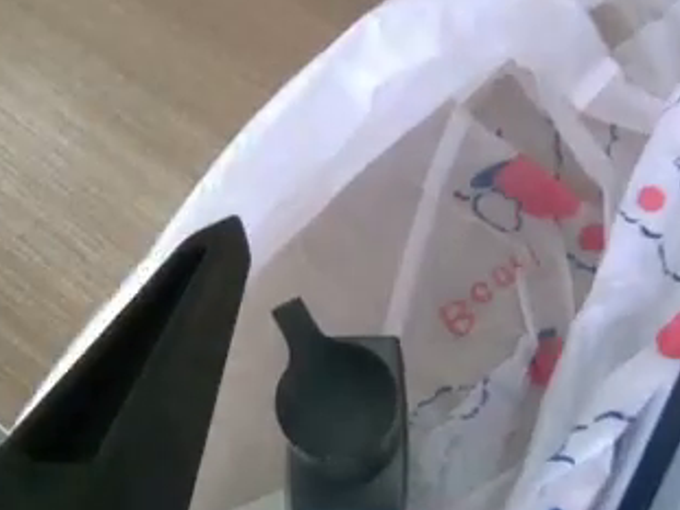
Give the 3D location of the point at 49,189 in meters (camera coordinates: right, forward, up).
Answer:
(-0.141, 0.380, 0.032)

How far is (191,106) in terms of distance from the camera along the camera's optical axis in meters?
0.399

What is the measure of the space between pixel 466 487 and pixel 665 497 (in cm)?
7.6

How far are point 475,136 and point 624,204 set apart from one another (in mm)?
106

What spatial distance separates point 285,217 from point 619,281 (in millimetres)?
127

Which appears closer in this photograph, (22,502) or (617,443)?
(22,502)

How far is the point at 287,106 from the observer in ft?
0.820

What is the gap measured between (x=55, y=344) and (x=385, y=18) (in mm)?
206

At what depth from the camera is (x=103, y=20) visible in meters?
0.434

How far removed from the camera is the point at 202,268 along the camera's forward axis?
0.337ft

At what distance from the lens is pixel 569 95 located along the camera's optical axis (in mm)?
348

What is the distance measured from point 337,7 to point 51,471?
1.292 feet

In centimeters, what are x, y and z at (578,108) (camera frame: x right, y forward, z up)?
(12.1, 34.9, 7.5)

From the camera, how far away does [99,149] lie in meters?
0.390

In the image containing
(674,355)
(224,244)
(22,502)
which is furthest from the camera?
(674,355)

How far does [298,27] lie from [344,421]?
1.003 ft

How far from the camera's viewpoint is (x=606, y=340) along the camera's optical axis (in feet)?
0.823

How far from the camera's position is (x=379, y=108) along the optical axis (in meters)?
0.256

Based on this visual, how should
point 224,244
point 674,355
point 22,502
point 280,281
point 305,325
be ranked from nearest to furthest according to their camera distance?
1. point 22,502
2. point 224,244
3. point 305,325
4. point 674,355
5. point 280,281

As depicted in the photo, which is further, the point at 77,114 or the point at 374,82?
the point at 77,114

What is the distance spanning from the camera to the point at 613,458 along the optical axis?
22.0cm

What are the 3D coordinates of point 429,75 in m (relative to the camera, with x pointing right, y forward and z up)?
(0.033, 0.260, 0.066)
